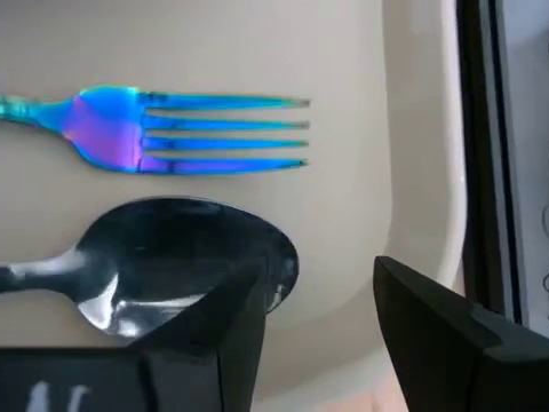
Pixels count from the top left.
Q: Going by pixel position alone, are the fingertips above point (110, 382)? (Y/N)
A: Y.
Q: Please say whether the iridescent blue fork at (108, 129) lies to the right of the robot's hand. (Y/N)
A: N
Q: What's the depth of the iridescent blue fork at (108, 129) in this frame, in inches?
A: I'd estimate 4.0 inches.
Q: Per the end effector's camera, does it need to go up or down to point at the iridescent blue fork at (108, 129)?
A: Head up to aim at the iridescent blue fork at (108, 129).
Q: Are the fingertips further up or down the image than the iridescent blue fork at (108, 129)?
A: In the image, the fingertips appear further down.
